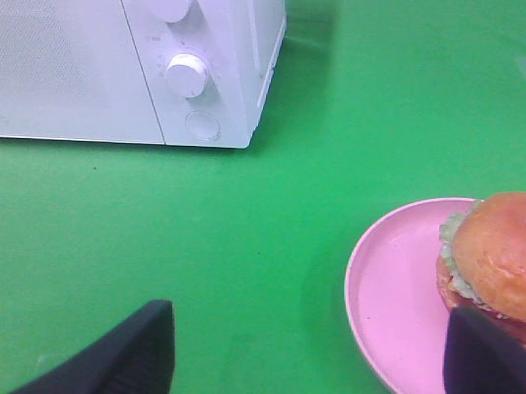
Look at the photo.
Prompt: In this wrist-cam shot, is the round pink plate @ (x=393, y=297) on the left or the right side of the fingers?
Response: Hmm, right.

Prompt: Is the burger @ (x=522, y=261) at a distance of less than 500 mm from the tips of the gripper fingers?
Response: yep

